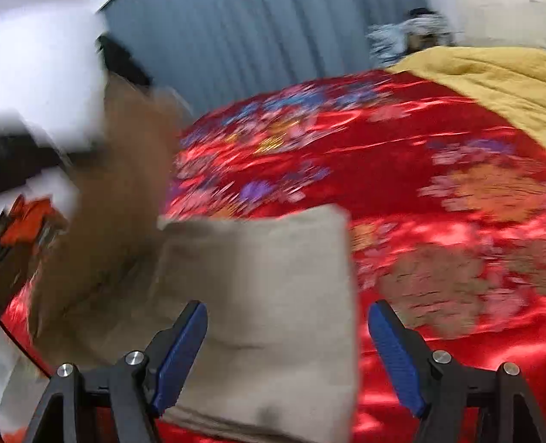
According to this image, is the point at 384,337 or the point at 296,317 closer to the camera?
the point at 384,337

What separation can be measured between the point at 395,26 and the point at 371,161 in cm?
221.8

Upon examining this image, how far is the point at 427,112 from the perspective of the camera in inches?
18.26

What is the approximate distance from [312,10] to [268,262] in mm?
2444

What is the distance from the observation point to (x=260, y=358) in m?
0.159

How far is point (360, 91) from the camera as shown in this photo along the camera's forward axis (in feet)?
2.677

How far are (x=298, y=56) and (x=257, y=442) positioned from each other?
2575mm

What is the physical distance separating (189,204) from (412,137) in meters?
0.410

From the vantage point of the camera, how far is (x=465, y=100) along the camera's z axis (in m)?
0.463

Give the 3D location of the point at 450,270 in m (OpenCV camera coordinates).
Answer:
(0.140, 0.038, 0.171)

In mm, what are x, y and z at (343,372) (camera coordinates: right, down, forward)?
(40, 88, 131)

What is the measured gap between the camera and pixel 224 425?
0.417 feet

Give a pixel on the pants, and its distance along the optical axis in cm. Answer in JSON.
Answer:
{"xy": [265, 309], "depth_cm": 19.6}

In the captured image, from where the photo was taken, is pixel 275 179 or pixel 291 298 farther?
pixel 275 179

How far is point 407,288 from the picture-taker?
0.584 ft

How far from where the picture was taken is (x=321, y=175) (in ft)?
1.240

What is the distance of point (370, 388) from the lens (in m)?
0.126

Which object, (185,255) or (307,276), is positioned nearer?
(307,276)

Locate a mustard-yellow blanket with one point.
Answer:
(540,107)
